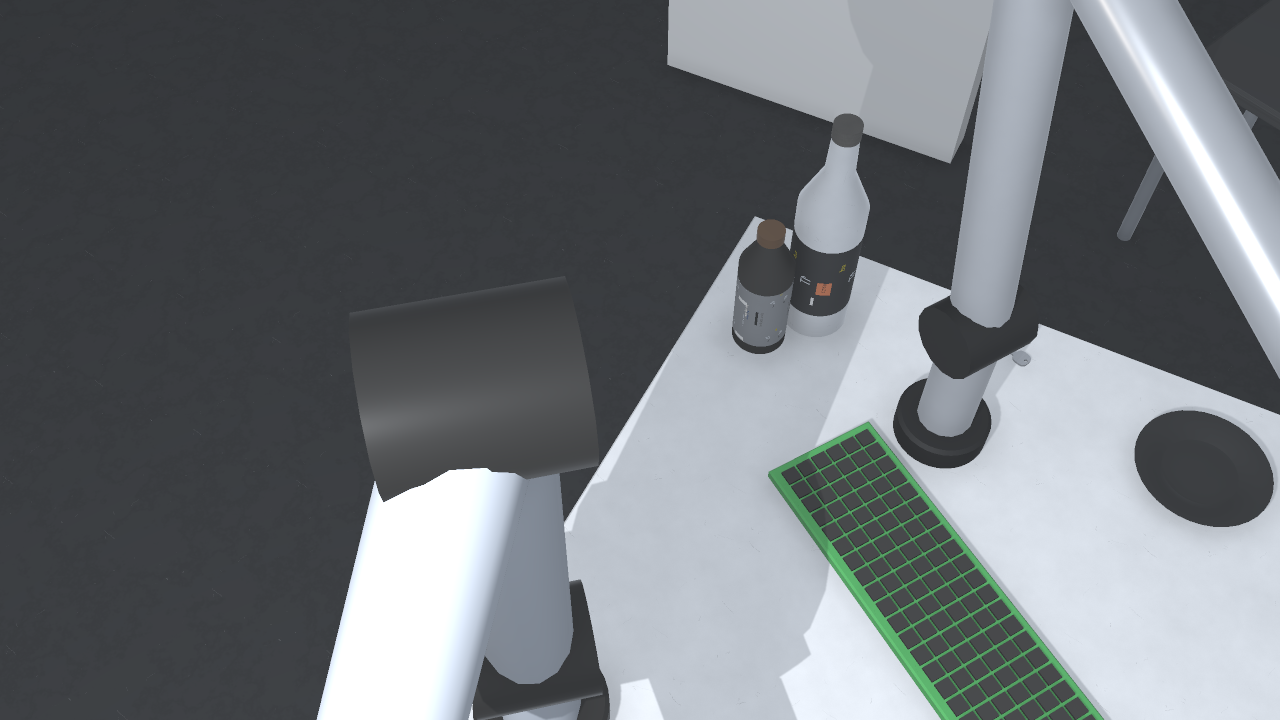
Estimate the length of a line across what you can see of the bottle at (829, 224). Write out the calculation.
Real span ≈ 7.3 cm
Edges: (795, 217), (864, 232)
Apparent span = √((864 - 795)² + (232 - 217)²) = 71 px
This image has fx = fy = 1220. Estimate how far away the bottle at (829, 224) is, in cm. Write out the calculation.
Depth = focal length × real span / apparent span = 1220 × 7.3 / 71 = 125.4 cm
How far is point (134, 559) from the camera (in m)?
2.10
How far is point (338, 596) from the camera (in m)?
2.06
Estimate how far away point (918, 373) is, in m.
1.39
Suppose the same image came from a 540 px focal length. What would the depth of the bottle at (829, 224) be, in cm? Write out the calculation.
Depth = focal length × real span / apparent span = 540 × 7.3 / 71 = 55.5 cm
